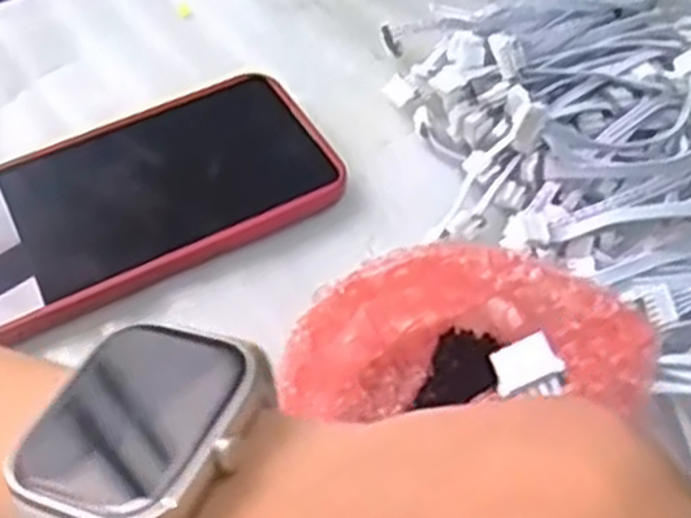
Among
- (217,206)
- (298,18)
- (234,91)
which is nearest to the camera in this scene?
(217,206)

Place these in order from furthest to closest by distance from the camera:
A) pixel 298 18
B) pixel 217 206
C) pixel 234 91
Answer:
pixel 298 18 → pixel 234 91 → pixel 217 206

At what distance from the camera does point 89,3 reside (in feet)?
1.552

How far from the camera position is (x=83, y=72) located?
455 millimetres

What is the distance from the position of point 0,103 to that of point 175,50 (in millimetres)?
90

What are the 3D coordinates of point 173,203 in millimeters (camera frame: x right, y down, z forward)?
(-69, -22, 388)

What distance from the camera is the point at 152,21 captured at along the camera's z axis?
0.474m

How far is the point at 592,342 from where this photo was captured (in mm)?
312

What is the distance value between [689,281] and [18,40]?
12.27 inches

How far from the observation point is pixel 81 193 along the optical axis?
0.393 m

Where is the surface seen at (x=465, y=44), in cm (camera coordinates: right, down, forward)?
(5.1, -9.2, 41.8)

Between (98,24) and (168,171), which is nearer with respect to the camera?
(168,171)

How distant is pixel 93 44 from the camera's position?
1.507ft

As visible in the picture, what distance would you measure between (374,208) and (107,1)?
176mm

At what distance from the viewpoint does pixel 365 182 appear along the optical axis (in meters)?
0.418

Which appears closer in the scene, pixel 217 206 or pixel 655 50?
pixel 217 206

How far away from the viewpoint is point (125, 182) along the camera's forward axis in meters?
0.396

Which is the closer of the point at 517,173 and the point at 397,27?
the point at 517,173

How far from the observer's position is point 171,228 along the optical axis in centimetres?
38.1

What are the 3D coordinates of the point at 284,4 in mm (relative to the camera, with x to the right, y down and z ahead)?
(-30, -126, 479)

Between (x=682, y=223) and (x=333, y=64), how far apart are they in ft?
0.584

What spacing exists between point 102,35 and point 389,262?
0.706ft

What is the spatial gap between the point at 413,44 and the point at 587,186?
0.359 ft
